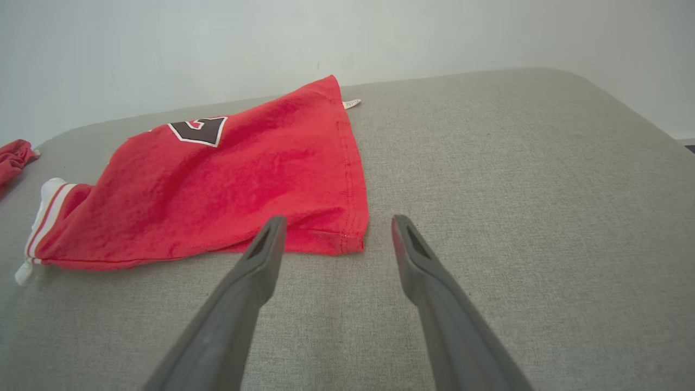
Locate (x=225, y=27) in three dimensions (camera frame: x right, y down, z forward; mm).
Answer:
(-249, -343, 536)

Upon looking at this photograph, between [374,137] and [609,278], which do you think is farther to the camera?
[374,137]

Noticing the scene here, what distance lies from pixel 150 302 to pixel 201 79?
56.5cm

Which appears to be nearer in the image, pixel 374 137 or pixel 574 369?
pixel 574 369

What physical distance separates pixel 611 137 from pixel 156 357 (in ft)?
1.533

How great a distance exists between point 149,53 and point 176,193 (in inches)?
21.44

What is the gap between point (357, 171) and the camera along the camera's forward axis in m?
0.262

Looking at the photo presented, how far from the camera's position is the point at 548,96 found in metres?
0.349

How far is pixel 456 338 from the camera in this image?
6.1 cm

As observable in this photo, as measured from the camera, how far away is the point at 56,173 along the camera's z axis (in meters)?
0.360

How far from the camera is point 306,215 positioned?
0.216 metres

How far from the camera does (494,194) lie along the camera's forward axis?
23.4cm

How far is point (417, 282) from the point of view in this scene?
0.265 feet

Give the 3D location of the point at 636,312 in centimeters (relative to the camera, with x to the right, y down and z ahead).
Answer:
(18.6, 7.6, 16.1)

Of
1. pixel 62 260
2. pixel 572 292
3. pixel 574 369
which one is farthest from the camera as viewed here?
pixel 62 260

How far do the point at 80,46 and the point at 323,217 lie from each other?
0.768 metres

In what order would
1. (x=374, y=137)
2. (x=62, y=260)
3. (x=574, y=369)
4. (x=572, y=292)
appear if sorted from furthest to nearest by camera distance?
(x=374, y=137) → (x=62, y=260) → (x=572, y=292) → (x=574, y=369)

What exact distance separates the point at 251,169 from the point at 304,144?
5.7 centimetres

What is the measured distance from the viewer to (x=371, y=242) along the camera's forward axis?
21.7 centimetres

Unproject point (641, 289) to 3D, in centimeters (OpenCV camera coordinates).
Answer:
(19.8, 6.4, 16.9)

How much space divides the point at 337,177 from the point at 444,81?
11.13 inches

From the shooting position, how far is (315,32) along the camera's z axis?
0.538 m

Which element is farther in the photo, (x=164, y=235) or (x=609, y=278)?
(x=164, y=235)
